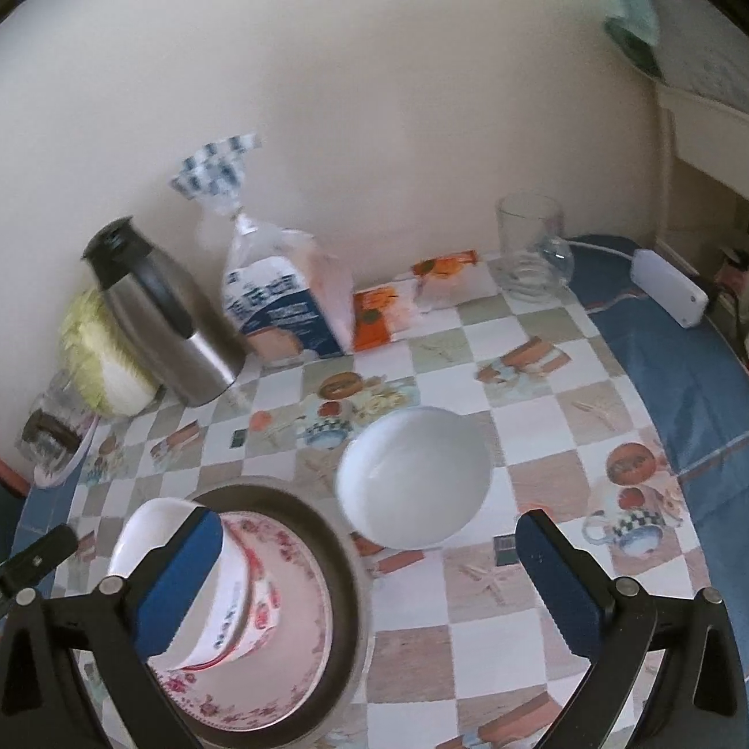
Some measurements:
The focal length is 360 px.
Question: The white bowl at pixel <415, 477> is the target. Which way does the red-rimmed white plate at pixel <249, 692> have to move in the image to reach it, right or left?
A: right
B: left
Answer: A

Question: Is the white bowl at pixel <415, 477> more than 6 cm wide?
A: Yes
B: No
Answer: A

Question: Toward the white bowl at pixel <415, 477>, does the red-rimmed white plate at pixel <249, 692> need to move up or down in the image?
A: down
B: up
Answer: B

